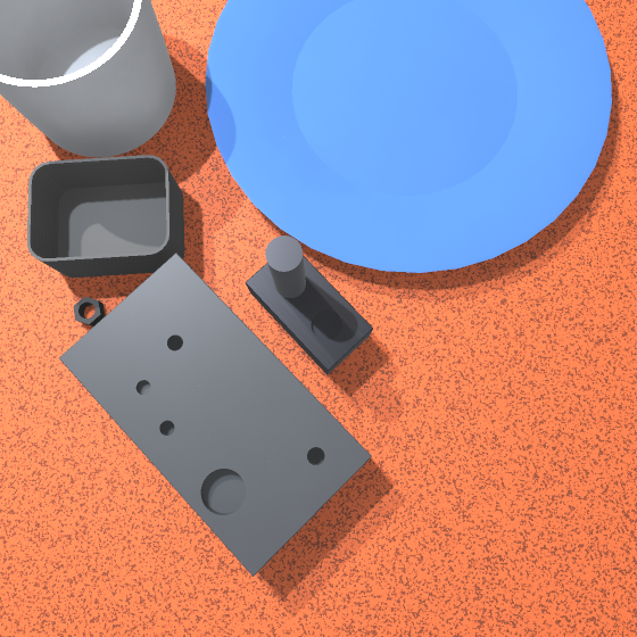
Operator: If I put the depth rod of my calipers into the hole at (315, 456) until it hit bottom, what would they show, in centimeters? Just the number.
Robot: 1.3
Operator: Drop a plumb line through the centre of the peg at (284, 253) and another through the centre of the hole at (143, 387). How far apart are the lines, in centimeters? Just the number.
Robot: 10.4
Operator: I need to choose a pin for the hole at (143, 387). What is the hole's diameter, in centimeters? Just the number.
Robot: 0.8
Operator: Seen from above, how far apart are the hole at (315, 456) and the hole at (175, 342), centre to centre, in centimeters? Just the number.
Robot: 10.4
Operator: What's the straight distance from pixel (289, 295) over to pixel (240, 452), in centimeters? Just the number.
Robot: 9.3
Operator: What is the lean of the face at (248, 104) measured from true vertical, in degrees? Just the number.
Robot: 75
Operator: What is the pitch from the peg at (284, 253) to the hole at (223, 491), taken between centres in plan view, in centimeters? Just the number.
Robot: 12.5
